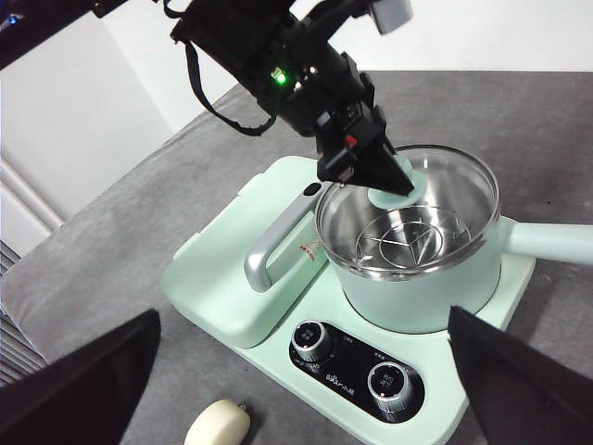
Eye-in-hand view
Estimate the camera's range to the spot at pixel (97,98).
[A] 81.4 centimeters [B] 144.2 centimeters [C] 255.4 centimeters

[B] 144.2 centimeters

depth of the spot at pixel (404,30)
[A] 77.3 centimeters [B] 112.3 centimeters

[A] 77.3 centimeters

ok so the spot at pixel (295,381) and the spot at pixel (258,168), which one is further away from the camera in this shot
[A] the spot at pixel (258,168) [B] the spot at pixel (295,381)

[A] the spot at pixel (258,168)

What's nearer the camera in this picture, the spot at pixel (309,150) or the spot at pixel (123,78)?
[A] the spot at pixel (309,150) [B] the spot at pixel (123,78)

[A] the spot at pixel (309,150)

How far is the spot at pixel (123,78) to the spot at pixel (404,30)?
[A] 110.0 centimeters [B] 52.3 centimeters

[A] 110.0 centimeters

